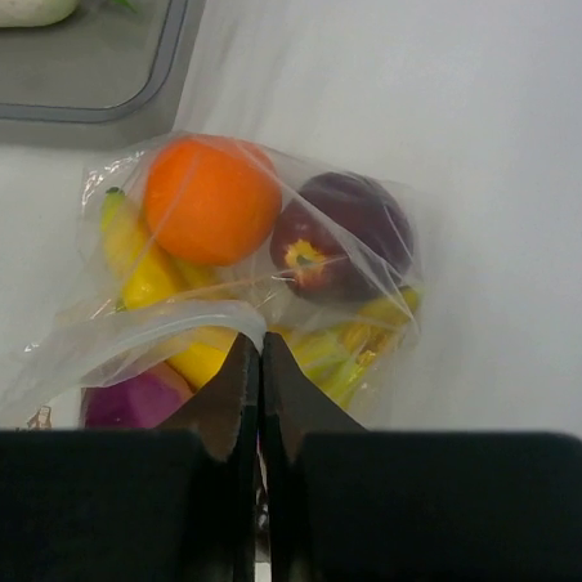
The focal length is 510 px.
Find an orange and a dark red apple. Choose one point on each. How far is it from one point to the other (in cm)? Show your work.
Orange: at (211, 195), depth ≈ 26.4 cm
Dark red apple: at (322, 272), depth ≈ 27.3 cm
Offset across the image ≈ 7.1 cm
Depth offset = 27.3 − 26.4 = 0.9 cm
Straight-line distance = √(offset across the image² + depth offset²) = √(7.1² + 0.9²) = 7.2 cm
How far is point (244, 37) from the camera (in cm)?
39.5
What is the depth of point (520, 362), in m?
0.306
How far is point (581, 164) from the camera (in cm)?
33.7
